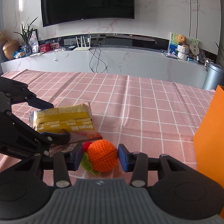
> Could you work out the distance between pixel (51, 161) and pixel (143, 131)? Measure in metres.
Close to 0.182 m.
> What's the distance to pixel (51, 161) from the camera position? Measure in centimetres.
That's 7.8 cm.
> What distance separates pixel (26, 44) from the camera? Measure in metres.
I'd estimate 1.393 m.
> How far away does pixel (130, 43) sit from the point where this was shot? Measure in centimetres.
The camera is 140.5 cm from pixel (130, 43).
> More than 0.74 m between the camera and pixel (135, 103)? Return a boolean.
false
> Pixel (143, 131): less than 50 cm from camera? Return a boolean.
true
